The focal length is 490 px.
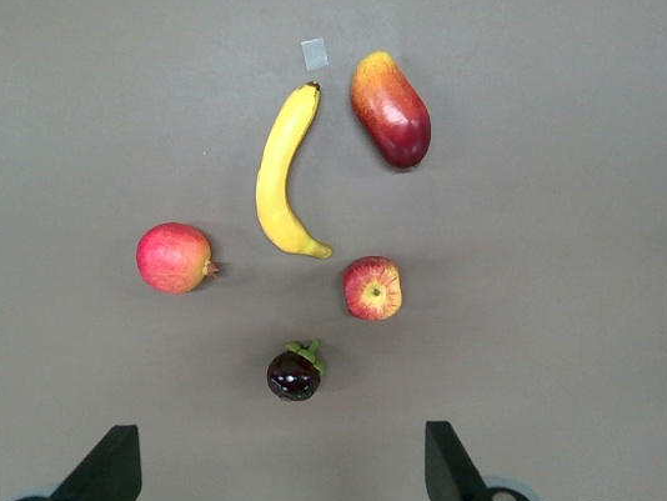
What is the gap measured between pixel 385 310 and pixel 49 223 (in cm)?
39.8

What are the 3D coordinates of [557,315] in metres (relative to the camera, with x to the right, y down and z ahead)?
(0.266, 0.077, 0.583)

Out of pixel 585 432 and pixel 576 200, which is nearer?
pixel 576 200

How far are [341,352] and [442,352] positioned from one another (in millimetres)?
122

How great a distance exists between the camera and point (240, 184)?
545 millimetres

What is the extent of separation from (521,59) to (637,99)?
0.448 feet

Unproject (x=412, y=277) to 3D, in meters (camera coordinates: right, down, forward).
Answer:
(0.092, 0.032, 0.571)

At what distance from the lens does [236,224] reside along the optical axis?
554mm

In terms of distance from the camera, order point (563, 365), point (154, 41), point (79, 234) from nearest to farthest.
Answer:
point (154, 41)
point (79, 234)
point (563, 365)

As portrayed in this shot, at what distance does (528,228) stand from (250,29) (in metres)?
0.380

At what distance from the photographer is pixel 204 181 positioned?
54.4cm

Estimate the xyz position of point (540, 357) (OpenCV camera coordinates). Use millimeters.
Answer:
(250, 130, 593)

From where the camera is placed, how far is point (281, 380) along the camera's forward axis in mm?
537

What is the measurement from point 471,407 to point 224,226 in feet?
1.228

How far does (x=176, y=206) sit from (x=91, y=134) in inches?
4.82

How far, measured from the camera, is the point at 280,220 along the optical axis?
52.2 centimetres

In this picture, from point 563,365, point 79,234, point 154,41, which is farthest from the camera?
point 563,365

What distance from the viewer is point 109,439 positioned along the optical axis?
0.139 meters

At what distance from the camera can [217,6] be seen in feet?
1.667

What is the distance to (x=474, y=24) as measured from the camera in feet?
1.700

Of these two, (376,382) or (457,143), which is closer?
(457,143)

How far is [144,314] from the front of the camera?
572mm

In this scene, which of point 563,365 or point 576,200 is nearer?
point 576,200
